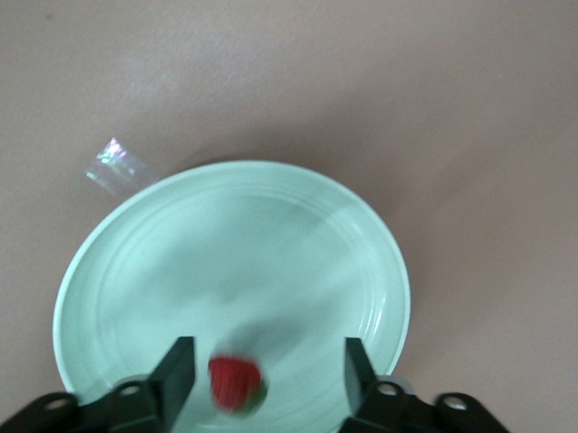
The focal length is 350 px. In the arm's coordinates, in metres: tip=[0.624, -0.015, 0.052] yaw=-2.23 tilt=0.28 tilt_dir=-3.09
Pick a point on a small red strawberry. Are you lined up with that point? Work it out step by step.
Small red strawberry: pixel (236, 382)
Spot straight below the gripper: (258, 296)
Offset right in the image ~ -0.017 m
Offset up in the image ~ -0.032 m
Image right, in the arm's axes = (cos(yaw), sin(yaw)) = (cos(-2.23), sin(-2.23)) = (-0.612, -0.790)
Image up, in the arm's axes = (-sin(yaw), cos(yaw)) = (0.790, -0.612)
Move = offset right * image right + offset up * image up = -0.017 * (-0.612, -0.790) + (-0.032) * (0.790, -0.612) = (-0.015, 0.033) m
Target = tip + move = (0.624, -0.015) + (-0.015, 0.033) = (0.609, 0.018) m
Length of the move = sqrt((-0.015)**2 + 0.033**2) = 0.036 m
Lined up (within 0.02 m)? 0.036 >= 0.02, so no
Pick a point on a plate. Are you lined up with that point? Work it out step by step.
Plate: pixel (225, 271)
Spot straight below the gripper: (258, 296)
Offset right in the image ~ -0.018 m
Offset up in the image ~ 0.019 m
Image right, in the arm's axes = (cos(yaw), sin(yaw)) = (cos(-2.23), sin(-2.23)) = (-0.612, -0.790)
Image up, in the arm's axes = (-sin(yaw), cos(yaw)) = (0.790, -0.612)
Move = offset right * image right + offset up * image up = -0.018 * (-0.612, -0.790) + 0.019 * (0.790, -0.612) = (0.026, 0.003) m
Target = tip + move = (0.624, -0.015) + (0.026, 0.003) = (0.650, -0.012) m
Length of the move = sqrt(0.026**2 + 0.003**2) = 0.026 m
Lined up (within 0.02 m)? 0.026 >= 0.02, so no
